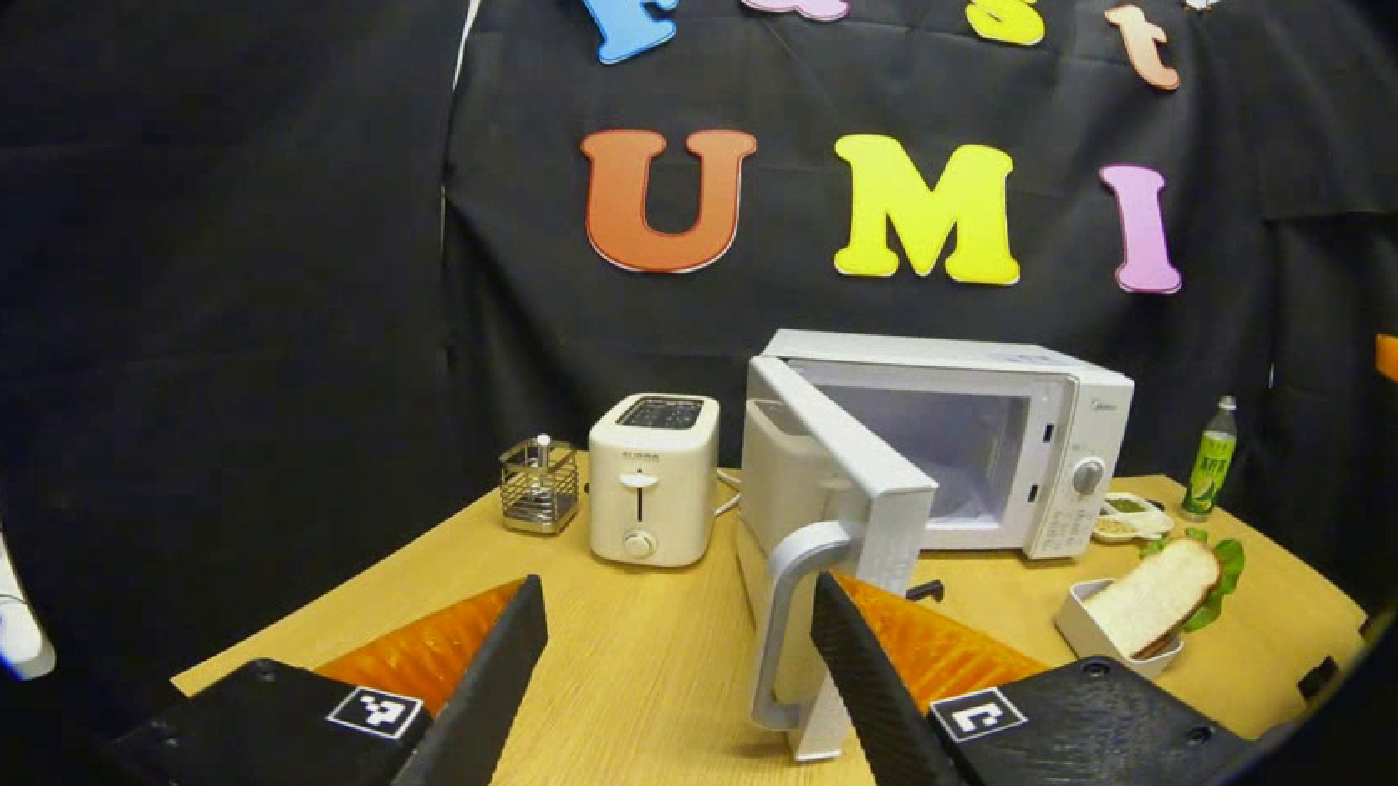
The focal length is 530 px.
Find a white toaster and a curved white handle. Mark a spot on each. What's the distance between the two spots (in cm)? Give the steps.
White toaster: at (656, 433), depth ≈ 48.2 cm
Curved white handle: at (818, 546), depth ≈ 19.7 cm
Gap in the image plane ≈ 8.7 cm
Depth gap = 48.2 - 19.7 = 28.5 cm
Distance = √(gap in the image plane² + depth gap²) = √(8.7² + 28.5²) = 29.8 cm
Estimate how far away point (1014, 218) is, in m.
0.790
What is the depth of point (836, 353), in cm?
49.9
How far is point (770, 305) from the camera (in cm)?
85.9
